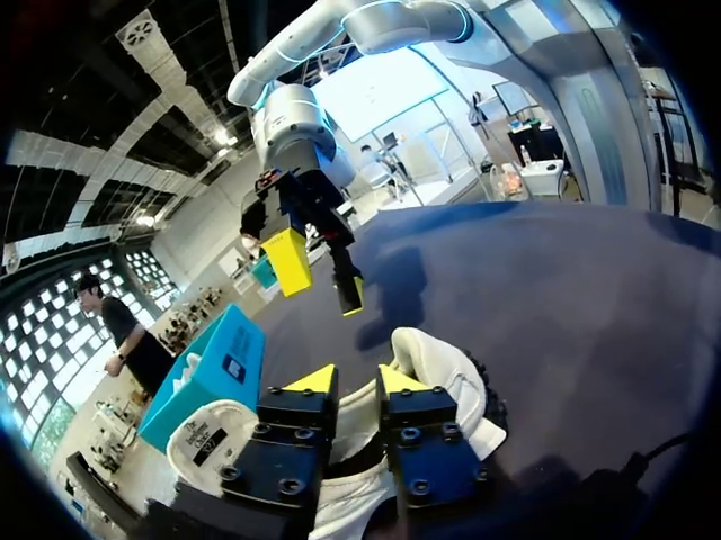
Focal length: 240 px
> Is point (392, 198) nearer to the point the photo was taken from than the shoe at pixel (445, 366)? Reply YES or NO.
NO.
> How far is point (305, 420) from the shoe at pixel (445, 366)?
~8.8 cm.
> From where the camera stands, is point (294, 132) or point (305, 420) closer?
Point (305, 420).
